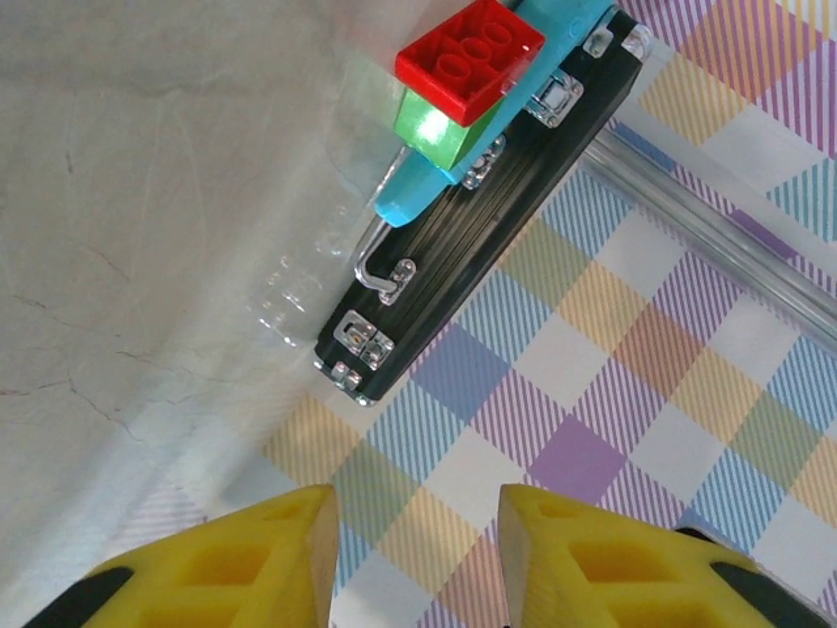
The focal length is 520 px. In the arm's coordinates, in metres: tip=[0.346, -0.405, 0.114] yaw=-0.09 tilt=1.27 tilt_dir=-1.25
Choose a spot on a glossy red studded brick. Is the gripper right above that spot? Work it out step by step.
Glossy red studded brick: at (461, 64)
Going straight down, the gripper lands at: (29, 209)
Offset right in the picture: about 0.116 m
Offset up in the picture: about -0.092 m (measured parallel to the ground, though from here the point appears above the landing spot)
Picture right, in the arm's axes = (cos(yaw), sin(yaw)) = (cos(-0.09), sin(-0.09)) = (0.996, -0.090)
Picture up, in the arm's axes = (-sin(yaw), cos(yaw)) = (0.090, 0.996)
Move = offset right * picture right + offset up * picture up = 0.116 * (0.996, -0.090) + (-0.092) * (0.090, 0.996) = (0.107, -0.102) m
New position = tip + move = (0.346, -0.405) + (0.107, -0.102) = (0.453, -0.507) m
Distance to move = sqrt(0.107^2 + (-0.102)^2) = 0.148 m
Lined up (within 0.02 m)? 0.148 >= 0.02, so no
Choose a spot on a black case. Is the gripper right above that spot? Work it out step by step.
Black case: at (454, 242)
Going straight down, the gripper lands at: (29, 209)
Offset right in the picture: about 0.088 m
Offset up in the picture: about -0.227 m
Picture right, in the arm's axes = (cos(yaw), sin(yaw)) = (cos(-0.09), sin(-0.09)) = (0.996, -0.090)
Picture up, in the arm's axes = (-sin(yaw), cos(yaw)) = (0.090, 0.996)
Move = offset right * picture right + offset up * picture up = 0.088 * (0.996, -0.090) + (-0.227) * (0.090, 0.996) = (0.067, -0.234) m
New position = tip + move = (0.346, -0.405) + (0.067, -0.234) = (0.413, -0.639) m
Distance to move = sqrt(0.067^2 + (-0.234)^2) = 0.243 m
Lined up (within 0.02 m)? 0.243 >= 0.02, so no
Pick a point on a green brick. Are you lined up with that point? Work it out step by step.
Green brick: at (428, 131)
Going straight down, the gripper lands at: (29, 209)
Offset right in the picture: about 0.098 m
Offset up in the picture: about -0.120 m (measured parallel to the ground, though from here the point appears above the landing spot)
Picture right, in the arm's axes = (cos(yaw), sin(yaw)) = (cos(-0.09), sin(-0.09)) = (0.996, -0.090)
Picture up, in the arm's axes = (-sin(yaw), cos(yaw)) = (0.090, 0.996)
Move = offset right * picture right + offset up * picture up = 0.098 * (0.996, -0.090) + (-0.120) * (0.090, 0.996) = (0.087, -0.128) m
New position = tip + move = (0.346, -0.405) + (0.087, -0.128) = (0.433, -0.533) m
Distance to move = sqrt(0.087^2 + (-0.128)^2) = 0.155 m
Lined up (within 0.02 m)? 0.155 >= 0.02, so no
